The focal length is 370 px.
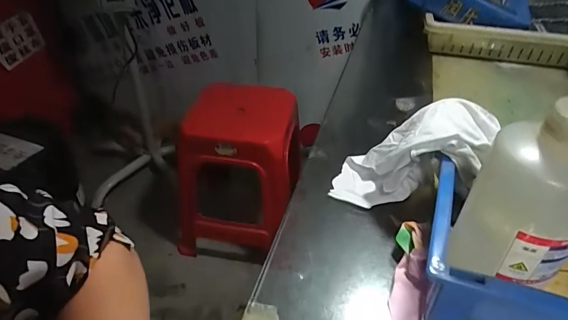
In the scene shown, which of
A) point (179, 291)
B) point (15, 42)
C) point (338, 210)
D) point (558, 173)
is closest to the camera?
point (558, 173)

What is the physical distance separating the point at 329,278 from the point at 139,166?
1.514 metres

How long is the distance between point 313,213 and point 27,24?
6.014 ft

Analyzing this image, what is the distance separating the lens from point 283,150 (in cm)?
103.8

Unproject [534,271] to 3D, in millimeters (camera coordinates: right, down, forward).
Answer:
(163, 72, 242)

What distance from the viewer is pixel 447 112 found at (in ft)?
1.252

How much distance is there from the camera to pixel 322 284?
1.142ft

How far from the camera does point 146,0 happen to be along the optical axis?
6.219 ft

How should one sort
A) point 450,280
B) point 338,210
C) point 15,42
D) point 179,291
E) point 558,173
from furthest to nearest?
point 15,42 → point 179,291 → point 338,210 → point 450,280 → point 558,173

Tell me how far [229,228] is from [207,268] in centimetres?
18.1

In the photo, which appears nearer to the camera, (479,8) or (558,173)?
(558,173)

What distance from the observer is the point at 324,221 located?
40.5 centimetres

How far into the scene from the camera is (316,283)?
1.144ft

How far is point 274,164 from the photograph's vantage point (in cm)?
106.0

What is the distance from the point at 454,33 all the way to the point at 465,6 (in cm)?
5.8

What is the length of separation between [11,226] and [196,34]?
162.8cm

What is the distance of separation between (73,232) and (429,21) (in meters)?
0.698

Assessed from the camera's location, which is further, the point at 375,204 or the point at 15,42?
the point at 15,42

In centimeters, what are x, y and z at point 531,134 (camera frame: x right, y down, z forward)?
(15.3, -1.6, 23.0)

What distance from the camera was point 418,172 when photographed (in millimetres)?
436

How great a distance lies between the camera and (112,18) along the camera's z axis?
168.6 centimetres

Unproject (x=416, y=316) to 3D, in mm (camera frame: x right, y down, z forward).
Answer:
(114, 134, 321)

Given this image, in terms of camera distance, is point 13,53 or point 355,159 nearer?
point 355,159
